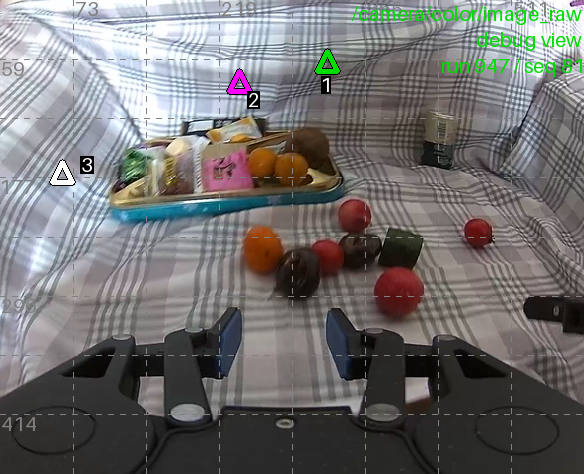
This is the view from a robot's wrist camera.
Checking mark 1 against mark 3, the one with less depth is mark 3.
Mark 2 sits 46 centimeters from the camera.
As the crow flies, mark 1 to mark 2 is 14 centimeters.
